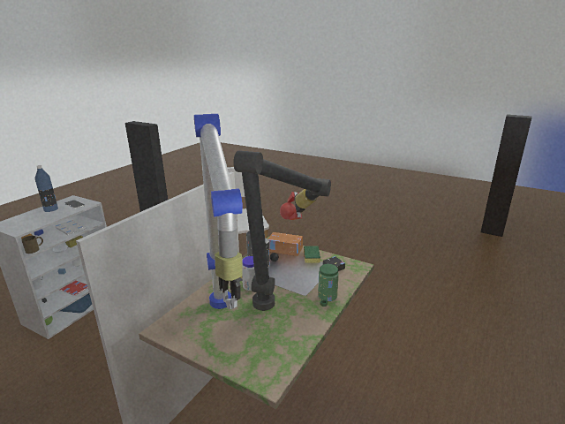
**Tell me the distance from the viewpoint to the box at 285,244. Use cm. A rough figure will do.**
188 cm

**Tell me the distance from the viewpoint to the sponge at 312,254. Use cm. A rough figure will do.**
184 cm

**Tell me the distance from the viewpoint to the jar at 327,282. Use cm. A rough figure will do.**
152 cm

